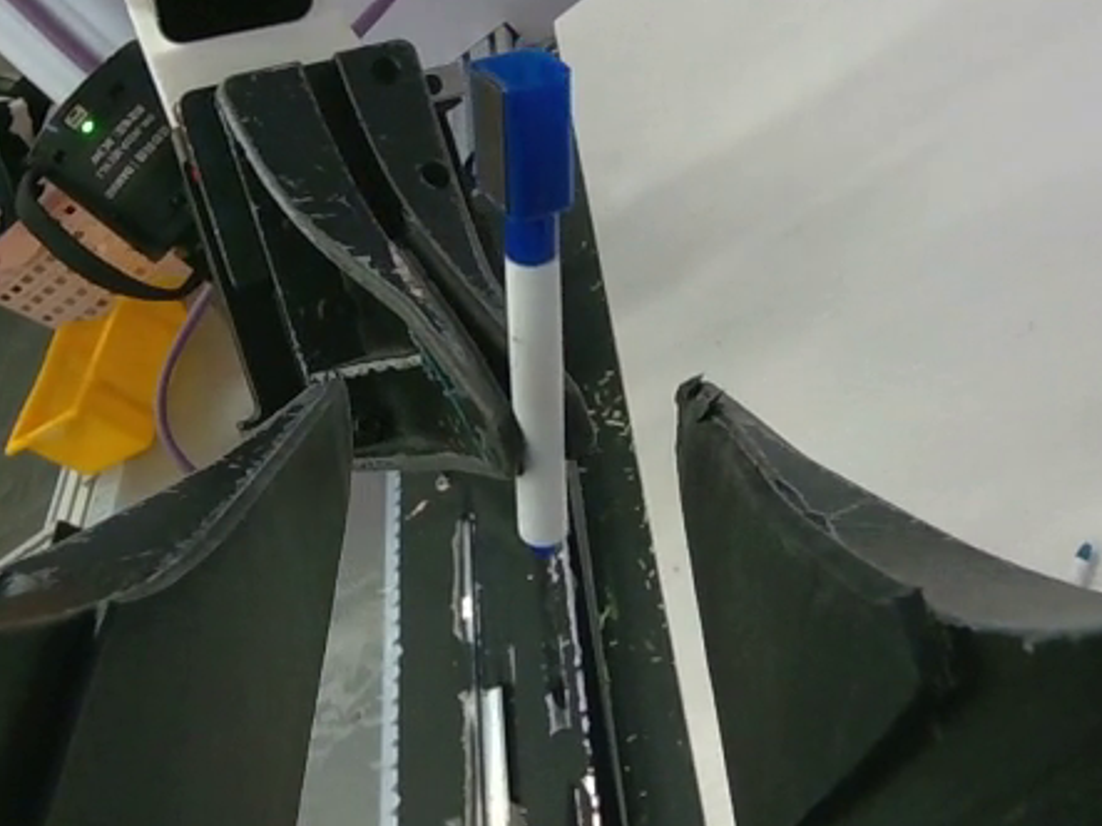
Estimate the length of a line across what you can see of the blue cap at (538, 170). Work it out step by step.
Actual size ≈ 3.3 cm
Edges: (519, 50), (552, 256)
Size in the image = sqrt((552 - 519)^2 + (256 - 50)^2) = 209 px
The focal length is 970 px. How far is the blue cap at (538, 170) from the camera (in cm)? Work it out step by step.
Depth = focal length * actual size / size in the image = 970 * 3.3 / 209 = 15.3 cm
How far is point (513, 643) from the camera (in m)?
0.475
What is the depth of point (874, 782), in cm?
6.8
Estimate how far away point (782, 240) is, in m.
0.508
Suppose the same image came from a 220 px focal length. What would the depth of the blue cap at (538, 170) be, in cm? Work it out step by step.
Depth = focal length * actual size / size in the image = 220 * 3.3 / 209 = 3.5 cm
